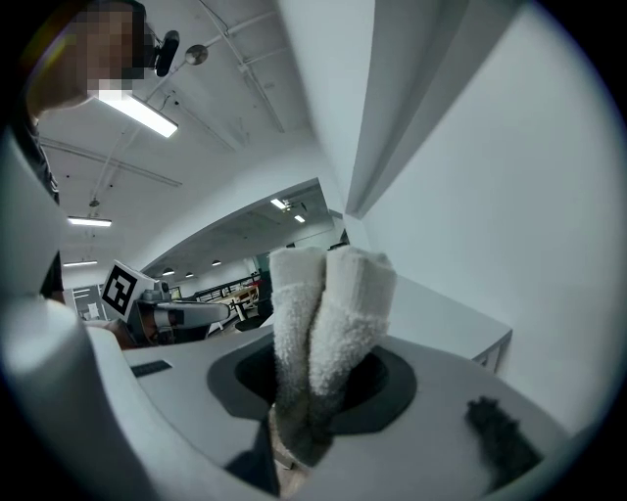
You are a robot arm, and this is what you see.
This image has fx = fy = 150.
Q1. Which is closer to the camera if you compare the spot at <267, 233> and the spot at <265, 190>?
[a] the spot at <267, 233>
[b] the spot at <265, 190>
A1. [b] the spot at <265, 190>

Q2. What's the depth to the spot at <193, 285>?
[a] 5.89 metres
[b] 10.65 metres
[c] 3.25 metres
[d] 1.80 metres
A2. [a] 5.89 metres

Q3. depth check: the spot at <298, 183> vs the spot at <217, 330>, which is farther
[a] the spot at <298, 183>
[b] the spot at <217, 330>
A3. [b] the spot at <217, 330>

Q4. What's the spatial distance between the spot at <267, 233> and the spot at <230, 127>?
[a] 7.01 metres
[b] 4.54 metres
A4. [b] 4.54 metres

